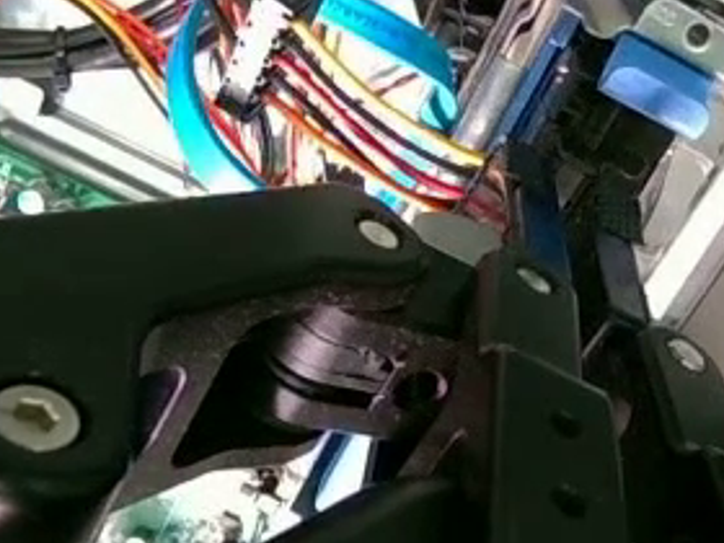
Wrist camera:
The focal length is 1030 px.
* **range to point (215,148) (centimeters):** 15.9
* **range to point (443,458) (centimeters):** 9.6
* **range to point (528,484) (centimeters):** 8.1
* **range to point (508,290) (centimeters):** 11.5
